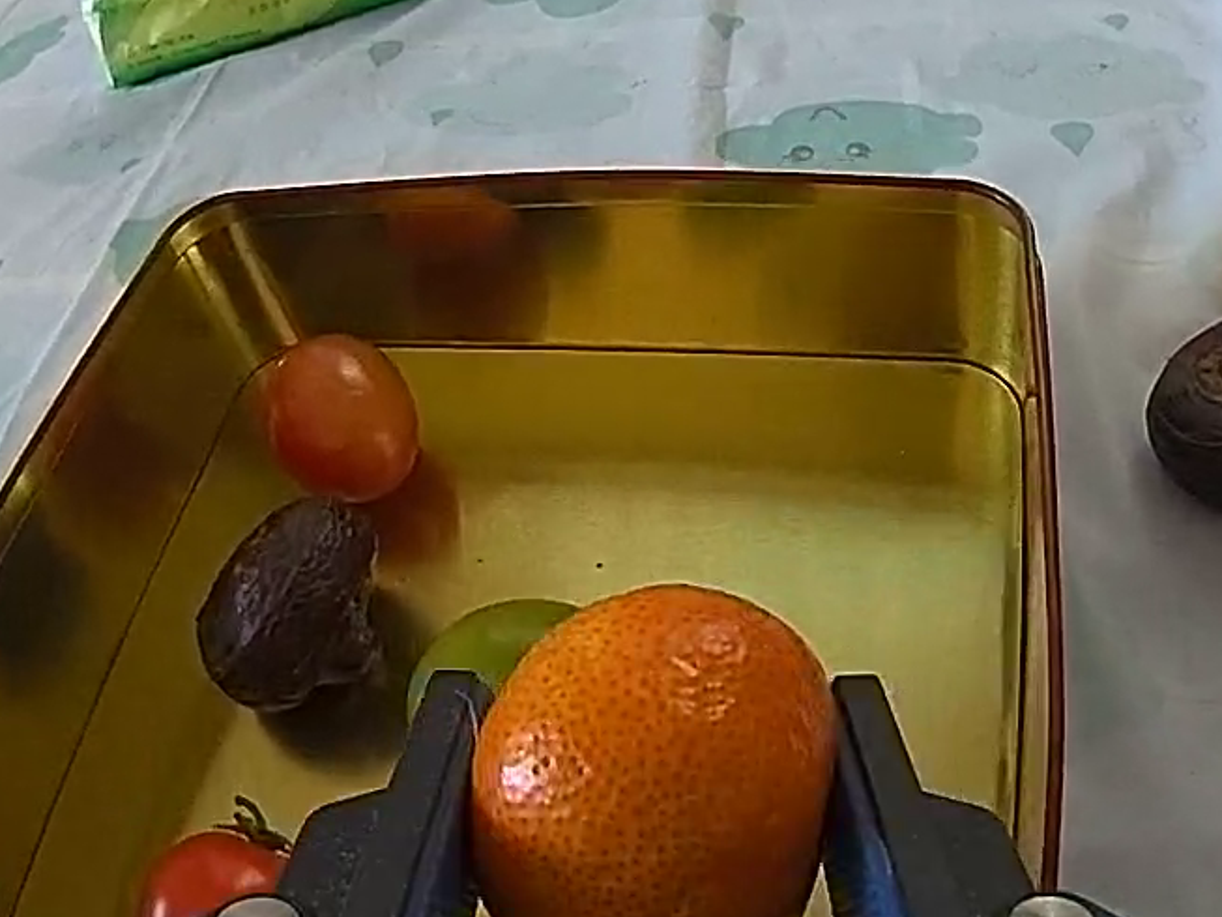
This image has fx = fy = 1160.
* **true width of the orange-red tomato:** 0.031 metres
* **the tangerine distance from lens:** 0.093 metres
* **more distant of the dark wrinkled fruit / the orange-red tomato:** the orange-red tomato
